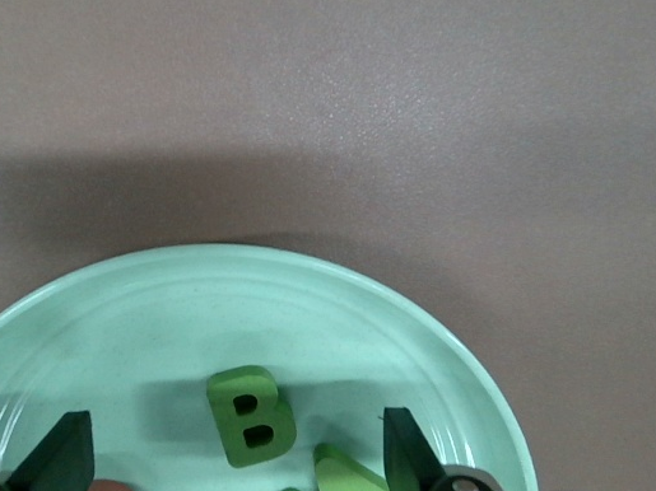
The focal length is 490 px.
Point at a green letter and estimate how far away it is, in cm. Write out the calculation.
Location: (255, 421)
Edge pixels: (238, 370), (267, 459)
Span in the image = √((267 − 238)² + (459 − 370)²) = 94 px
True span ≈ 3.1 cm
Depth = focal length × true span / span in the image = 490 × 3.1 / 94 = 16.2 cm
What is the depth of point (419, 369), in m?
0.159
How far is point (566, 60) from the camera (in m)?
0.152
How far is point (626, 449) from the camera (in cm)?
17.5
